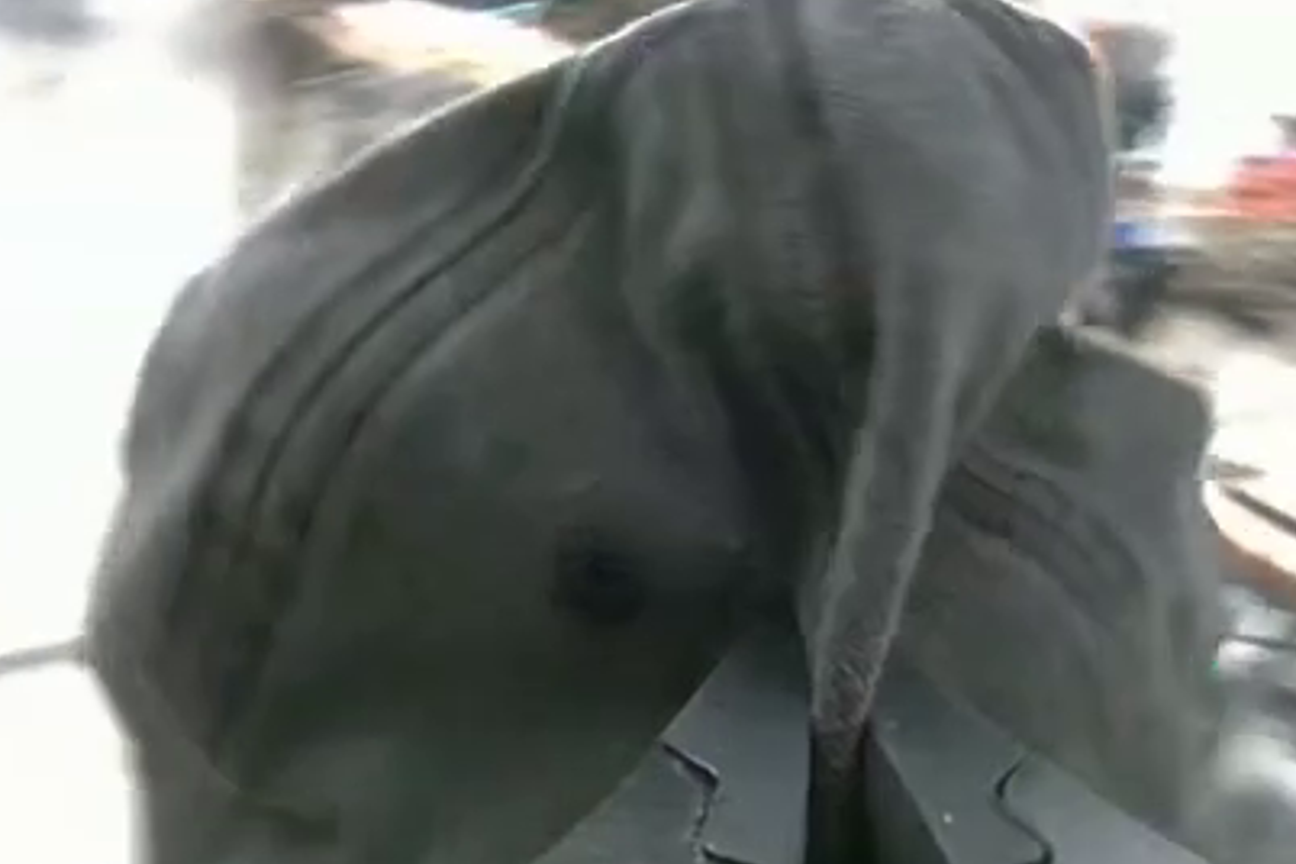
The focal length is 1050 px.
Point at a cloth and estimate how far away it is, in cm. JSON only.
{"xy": [627, 378], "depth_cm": 11.2}
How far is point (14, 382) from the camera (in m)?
2.425
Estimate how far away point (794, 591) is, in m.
0.108
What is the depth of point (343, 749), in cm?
11.8
